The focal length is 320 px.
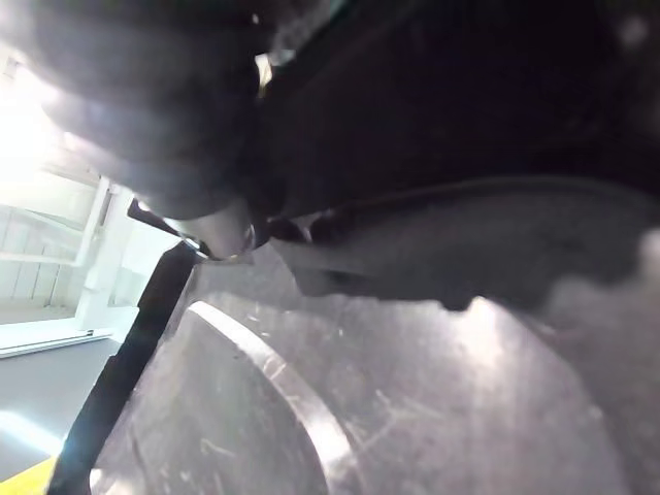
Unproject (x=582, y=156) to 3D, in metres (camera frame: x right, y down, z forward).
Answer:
(0.055, -0.022, 0.067)

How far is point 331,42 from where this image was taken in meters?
0.070

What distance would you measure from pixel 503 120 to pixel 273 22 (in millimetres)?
55

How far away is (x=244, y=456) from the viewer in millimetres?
106

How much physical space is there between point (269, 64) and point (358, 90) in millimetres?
22

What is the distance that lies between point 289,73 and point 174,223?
48 millimetres

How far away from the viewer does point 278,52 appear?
0.231 ft

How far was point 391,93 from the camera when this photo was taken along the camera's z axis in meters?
0.081

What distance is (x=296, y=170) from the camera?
0.316 ft

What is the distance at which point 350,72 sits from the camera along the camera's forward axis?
0.258ft

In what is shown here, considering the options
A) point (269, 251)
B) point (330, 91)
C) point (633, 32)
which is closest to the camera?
point (633, 32)

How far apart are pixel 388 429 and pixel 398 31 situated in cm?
8.9

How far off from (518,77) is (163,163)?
7.7 centimetres

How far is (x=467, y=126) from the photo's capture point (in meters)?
0.080

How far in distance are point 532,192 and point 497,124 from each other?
0.063ft

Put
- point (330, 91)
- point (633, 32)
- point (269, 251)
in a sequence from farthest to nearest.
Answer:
point (269, 251) → point (330, 91) → point (633, 32)

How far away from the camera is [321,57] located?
0.074m

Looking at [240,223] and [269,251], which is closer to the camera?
[240,223]

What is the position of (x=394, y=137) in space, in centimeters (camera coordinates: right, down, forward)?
(2.2, -3.5, 9.0)

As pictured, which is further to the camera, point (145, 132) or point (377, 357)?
point (377, 357)

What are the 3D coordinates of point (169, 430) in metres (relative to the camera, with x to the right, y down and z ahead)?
(-0.062, 0.073, 0.142)

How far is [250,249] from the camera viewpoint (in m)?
0.119

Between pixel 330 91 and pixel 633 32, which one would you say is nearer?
pixel 633 32
